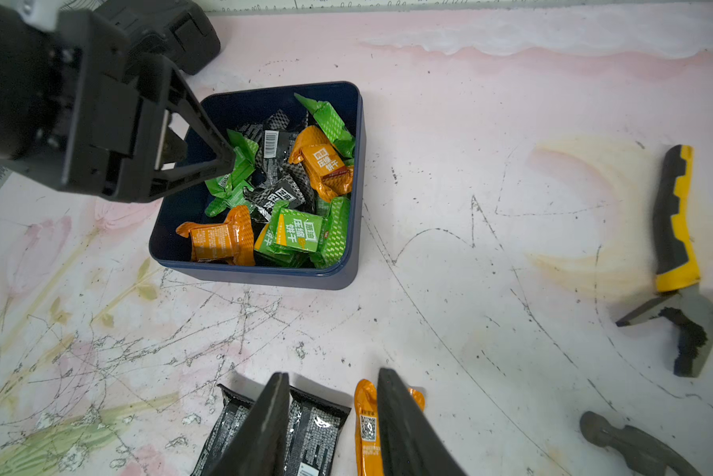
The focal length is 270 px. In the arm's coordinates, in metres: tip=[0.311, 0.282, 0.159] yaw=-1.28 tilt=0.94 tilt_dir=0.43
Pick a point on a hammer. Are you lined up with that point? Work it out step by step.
Hammer: pixel (632, 445)
Going straight down, the gripper lands at: (358, 381)
Offset right in the image ≈ 0.168 m
Offset up in the image ≈ -0.032 m
Image right, in the arm's axes = (cos(yaw), sin(yaw)) = (cos(-1.28), sin(-1.28)) = (0.287, -0.958)
Image up, in the arm's axes = (-sin(yaw), cos(yaw)) = (0.958, 0.287)
Move = offset right * image right + offset up * image up = 0.168 * (0.287, -0.958) + (-0.032) * (0.958, 0.287) = (0.018, -0.170) m
Goal = tip + move = (0.311, 0.282) + (0.018, -0.170) = (0.329, 0.112) m
Distance to move = sqrt(0.018^2 + (-0.170)^2) = 0.171 m
Lined up (within 0.02 m)? 0.171 >= 0.02, so no
